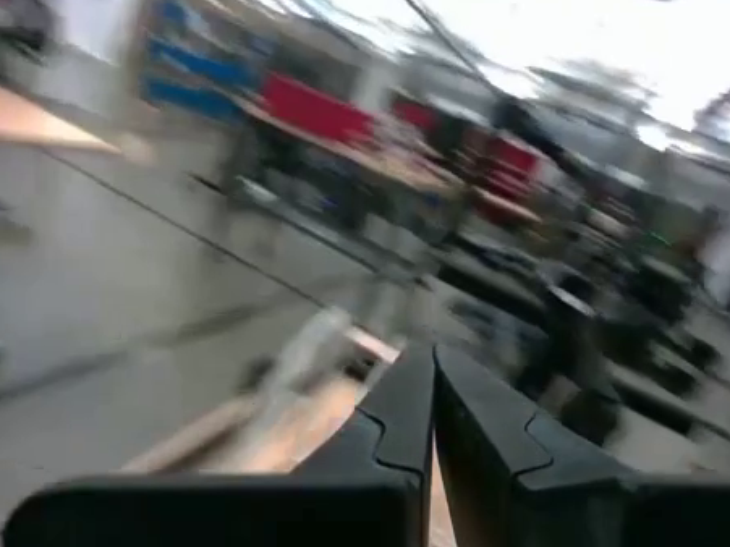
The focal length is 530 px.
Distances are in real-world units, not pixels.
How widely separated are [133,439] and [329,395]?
1.24 m

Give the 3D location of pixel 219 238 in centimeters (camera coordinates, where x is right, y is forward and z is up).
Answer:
(-94.6, 346.0, 22.8)

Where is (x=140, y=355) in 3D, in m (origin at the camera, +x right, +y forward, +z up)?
(-0.891, 2.111, -0.324)

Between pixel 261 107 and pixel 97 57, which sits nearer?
pixel 261 107

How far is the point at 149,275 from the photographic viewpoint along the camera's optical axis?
274.7 centimetres

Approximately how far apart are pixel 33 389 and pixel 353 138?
177.3cm

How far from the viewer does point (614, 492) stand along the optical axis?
0.04 m

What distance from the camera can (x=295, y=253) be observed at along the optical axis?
3.72 m

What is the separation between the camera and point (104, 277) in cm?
256.7

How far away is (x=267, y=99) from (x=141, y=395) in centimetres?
169.9

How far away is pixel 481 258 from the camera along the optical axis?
4.168 ft

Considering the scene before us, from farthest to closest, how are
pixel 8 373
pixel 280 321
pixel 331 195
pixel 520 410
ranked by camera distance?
pixel 331 195, pixel 280 321, pixel 8 373, pixel 520 410

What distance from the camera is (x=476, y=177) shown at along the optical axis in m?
3.13

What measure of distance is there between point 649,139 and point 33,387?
425.2cm

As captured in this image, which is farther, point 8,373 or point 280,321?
point 280,321

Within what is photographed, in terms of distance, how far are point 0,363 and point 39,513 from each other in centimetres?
214.6

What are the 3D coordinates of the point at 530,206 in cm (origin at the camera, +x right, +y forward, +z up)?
(97.6, 305.8, 39.7)

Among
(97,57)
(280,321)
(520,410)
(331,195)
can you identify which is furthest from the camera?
(97,57)

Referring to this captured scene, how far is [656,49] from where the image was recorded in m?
3.89

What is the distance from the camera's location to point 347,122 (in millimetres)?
2704

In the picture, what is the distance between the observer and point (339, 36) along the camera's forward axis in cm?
411.4

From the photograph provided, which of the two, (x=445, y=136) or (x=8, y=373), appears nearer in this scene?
(x=8, y=373)

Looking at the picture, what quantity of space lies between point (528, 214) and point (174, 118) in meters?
3.15
